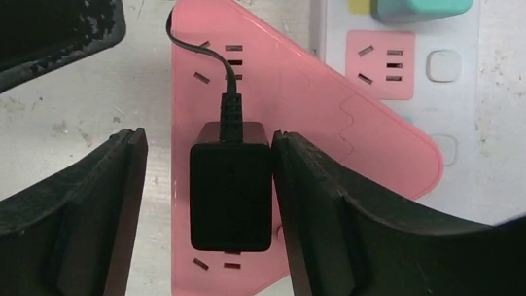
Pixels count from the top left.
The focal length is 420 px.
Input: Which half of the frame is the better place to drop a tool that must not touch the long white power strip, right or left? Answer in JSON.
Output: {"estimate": "left"}
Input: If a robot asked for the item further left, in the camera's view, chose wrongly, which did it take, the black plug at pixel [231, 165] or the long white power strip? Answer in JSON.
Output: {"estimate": "the long white power strip"}
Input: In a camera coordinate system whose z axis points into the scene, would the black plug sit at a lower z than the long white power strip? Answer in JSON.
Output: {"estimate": "yes"}
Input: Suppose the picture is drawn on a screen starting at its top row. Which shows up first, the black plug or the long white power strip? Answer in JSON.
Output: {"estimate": "the long white power strip"}
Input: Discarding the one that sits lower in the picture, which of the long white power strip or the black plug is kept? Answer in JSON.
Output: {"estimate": "the long white power strip"}
